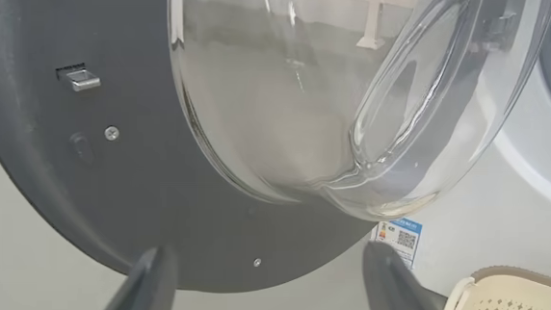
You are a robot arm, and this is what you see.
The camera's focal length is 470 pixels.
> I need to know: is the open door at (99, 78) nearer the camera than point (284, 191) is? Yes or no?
Yes.
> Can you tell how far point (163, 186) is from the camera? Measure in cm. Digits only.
26.7
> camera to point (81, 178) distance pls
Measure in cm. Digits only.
23.1
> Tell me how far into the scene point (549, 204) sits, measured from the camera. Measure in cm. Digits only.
52.8
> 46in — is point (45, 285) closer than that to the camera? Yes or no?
Yes.
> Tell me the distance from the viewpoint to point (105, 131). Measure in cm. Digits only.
22.9
